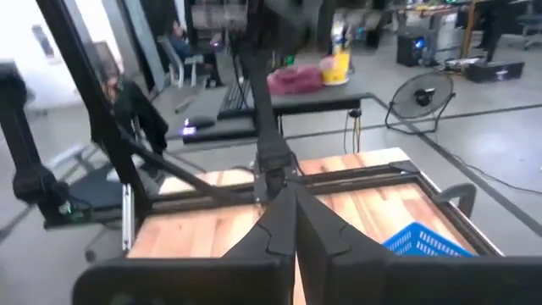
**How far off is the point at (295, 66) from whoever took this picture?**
105.8 centimetres

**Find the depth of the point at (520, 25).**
416.8 centimetres

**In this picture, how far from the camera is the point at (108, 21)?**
441.9 centimetres

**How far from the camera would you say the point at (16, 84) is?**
61.9 centimetres

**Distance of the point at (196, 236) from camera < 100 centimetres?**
yes

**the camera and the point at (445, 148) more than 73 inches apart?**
yes

